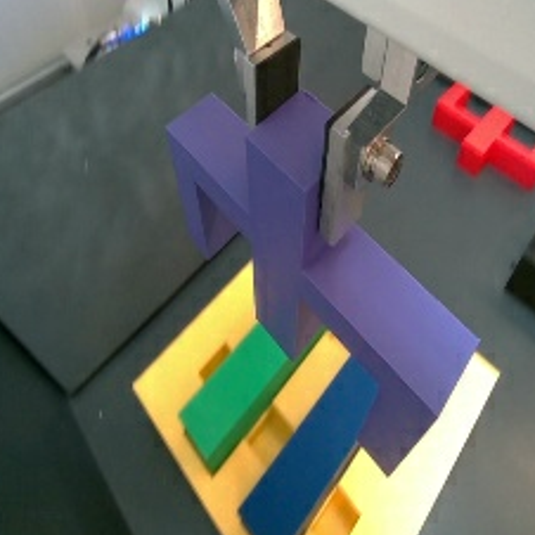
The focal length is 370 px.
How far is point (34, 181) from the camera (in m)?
0.363
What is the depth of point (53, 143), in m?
0.371
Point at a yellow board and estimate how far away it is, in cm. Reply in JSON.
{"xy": [370, 514], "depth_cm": 27.4}
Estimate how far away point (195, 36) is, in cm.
44.2
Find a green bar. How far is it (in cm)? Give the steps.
Pixel: (233, 401)
Opposite edges: (218, 369), (266, 407)
Apparent size = sqrt((266 - 218)^2 + (407 - 369)^2) = 61 px
Real size: about 4.8 cm
Depth = focal length * real size / apparent size = 370 * 4.8 / 61 = 29.1 cm
